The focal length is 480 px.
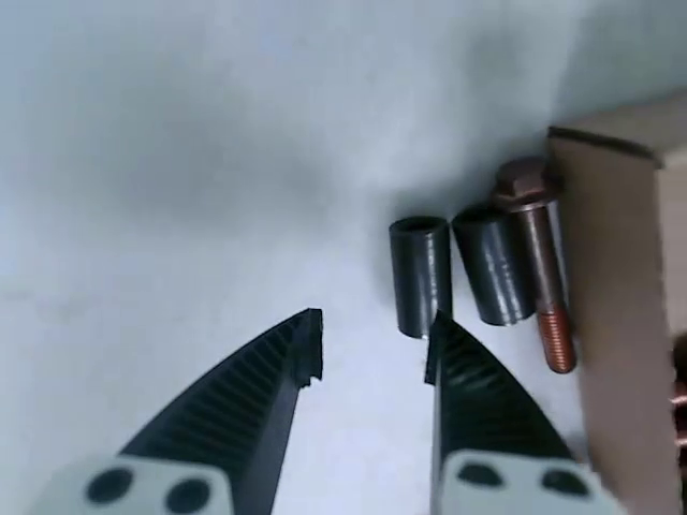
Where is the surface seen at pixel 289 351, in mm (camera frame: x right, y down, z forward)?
(-16, 23, 118)

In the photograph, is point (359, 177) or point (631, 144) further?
point (359, 177)

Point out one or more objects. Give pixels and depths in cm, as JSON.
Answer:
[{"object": "black cylindrical sleeve", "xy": [493, 263], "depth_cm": 14.3}, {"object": "copper-coloured hex-head bolt", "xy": [534, 259], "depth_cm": 14.4}]

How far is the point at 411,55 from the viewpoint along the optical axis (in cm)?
13.2

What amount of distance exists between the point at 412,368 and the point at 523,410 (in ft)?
0.258

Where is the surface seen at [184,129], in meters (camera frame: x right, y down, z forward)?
(-0.048, -0.036, 0.137)

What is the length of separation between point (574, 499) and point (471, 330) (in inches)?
3.81

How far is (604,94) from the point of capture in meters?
0.141

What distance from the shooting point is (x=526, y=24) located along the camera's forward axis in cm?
13.1

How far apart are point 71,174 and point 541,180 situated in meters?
0.135

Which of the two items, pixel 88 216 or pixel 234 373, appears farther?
pixel 88 216

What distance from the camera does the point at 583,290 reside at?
0.153 metres

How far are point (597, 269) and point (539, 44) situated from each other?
65mm

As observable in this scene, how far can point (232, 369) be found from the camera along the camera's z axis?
0.356 ft

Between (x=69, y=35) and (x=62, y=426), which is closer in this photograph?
(x=69, y=35)

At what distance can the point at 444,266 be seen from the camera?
0.474ft

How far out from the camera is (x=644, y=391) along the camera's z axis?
13.7 cm

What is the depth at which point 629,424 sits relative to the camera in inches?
5.94
